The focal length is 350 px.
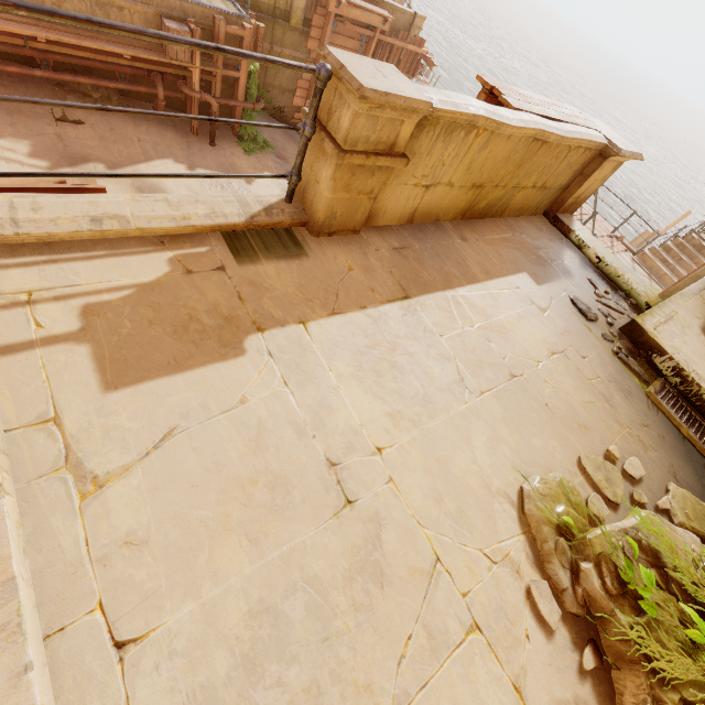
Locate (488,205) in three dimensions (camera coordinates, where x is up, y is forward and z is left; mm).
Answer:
(1793, 4297, -1658)

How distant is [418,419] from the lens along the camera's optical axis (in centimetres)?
234

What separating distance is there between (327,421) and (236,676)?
1.15 metres

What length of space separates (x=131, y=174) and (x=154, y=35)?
73cm

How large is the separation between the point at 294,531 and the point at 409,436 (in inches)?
35.4

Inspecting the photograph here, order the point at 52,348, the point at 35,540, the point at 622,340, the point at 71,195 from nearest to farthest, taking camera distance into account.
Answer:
the point at 35,540
the point at 52,348
the point at 71,195
the point at 622,340

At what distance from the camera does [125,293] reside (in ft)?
6.75

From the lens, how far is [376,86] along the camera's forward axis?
86.0 inches

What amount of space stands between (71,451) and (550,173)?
213 inches

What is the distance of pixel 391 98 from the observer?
2.24 m

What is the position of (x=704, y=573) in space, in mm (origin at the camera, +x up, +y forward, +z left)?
(-1372, 2189, -2186)

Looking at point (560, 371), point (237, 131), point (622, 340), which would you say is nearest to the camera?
point (560, 371)

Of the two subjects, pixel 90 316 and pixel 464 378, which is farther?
pixel 464 378

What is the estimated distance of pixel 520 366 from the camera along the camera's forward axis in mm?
3074

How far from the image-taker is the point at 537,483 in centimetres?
232

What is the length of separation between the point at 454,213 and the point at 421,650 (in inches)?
154

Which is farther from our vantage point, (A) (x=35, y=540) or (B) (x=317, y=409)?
(B) (x=317, y=409)

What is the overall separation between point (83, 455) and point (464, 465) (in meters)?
2.05

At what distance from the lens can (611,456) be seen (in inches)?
111

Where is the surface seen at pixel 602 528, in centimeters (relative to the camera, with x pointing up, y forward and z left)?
(-110, 221, -156)

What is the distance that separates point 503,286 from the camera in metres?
3.74

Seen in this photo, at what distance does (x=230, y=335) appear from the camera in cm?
216
